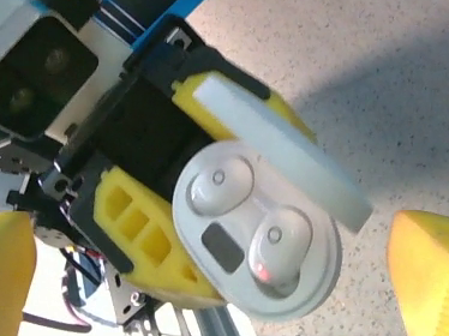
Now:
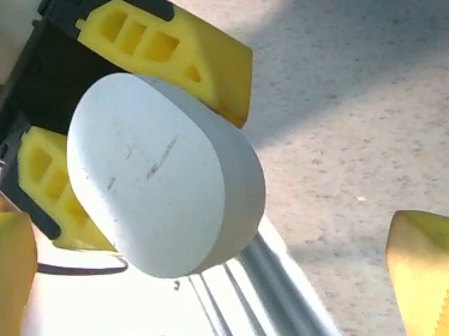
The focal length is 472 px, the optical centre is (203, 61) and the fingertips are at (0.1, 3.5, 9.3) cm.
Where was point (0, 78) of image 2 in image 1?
[76, 117]
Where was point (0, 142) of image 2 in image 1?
[72, 175]
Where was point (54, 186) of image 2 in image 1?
[131, 226]
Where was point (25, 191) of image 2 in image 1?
[99, 224]
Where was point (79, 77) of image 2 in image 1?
[152, 131]
